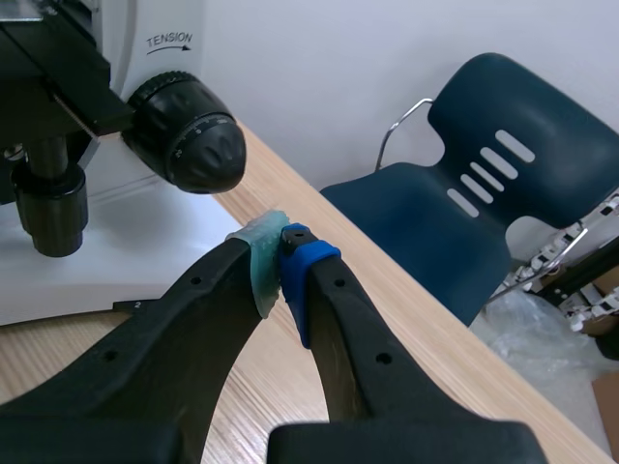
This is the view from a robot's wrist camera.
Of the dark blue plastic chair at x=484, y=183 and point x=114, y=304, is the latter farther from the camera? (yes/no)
No
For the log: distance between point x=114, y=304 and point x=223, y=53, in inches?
36.9 in
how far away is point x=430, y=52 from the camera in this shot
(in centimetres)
98.8 cm
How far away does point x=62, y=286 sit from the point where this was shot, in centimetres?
20.8 cm
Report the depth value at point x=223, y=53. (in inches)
39.7 in
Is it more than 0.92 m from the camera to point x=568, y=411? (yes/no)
Yes
